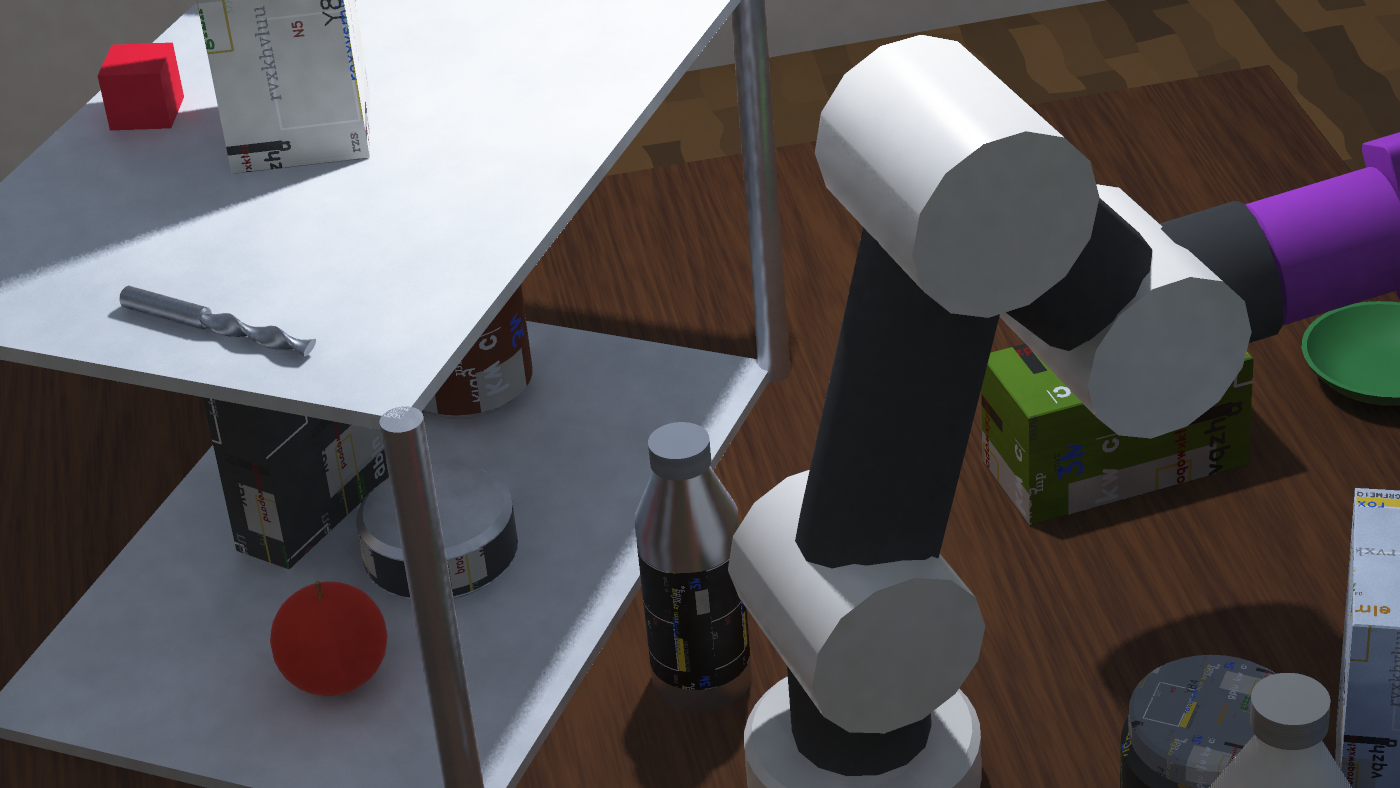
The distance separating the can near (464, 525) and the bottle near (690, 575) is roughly 0.17 metres.
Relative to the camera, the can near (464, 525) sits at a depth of 1.50 metres.
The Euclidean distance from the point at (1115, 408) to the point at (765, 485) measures 0.31 metres.
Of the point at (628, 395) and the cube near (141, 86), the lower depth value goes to the cube near (141, 86).
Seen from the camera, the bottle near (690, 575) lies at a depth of 1.38 metres.
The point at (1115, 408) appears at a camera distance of 1.31 metres.
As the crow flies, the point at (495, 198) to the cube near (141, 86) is 0.20 metres.
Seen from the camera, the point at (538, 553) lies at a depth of 1.53 metres.
